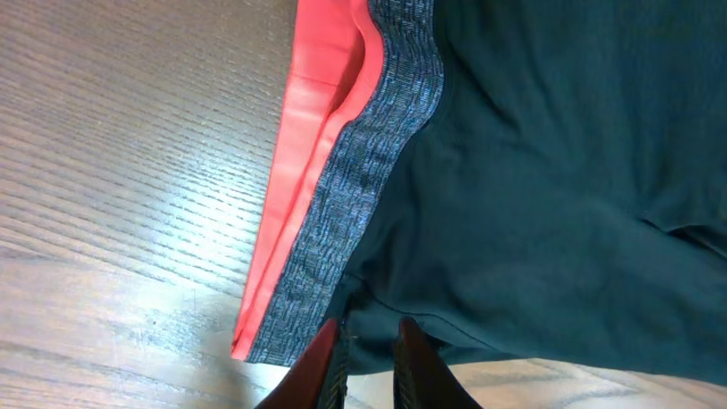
Distance from the jaw tips to the black fabric at (543, 242) along the approach axis?
1. 5.6 in
2. 3.0 in

1. 5.6 in

Which way should the end effector shift to line up with the black fabric at (543, 242), left or right?
1. right
2. left

1. right

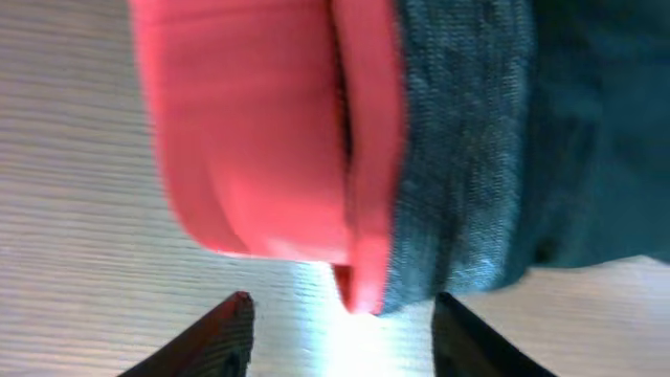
Distance from the jaw tips to the black fabric at (578, 157) along the approach axis?
1. 1.1 in
2. 2.0 in
3. 3.5 in
4. 0.6 in

2. 2.0 in

Which way should the end effector shift to line up with the black fabric at (578, 157), left or right?
1. left
2. right

2. right

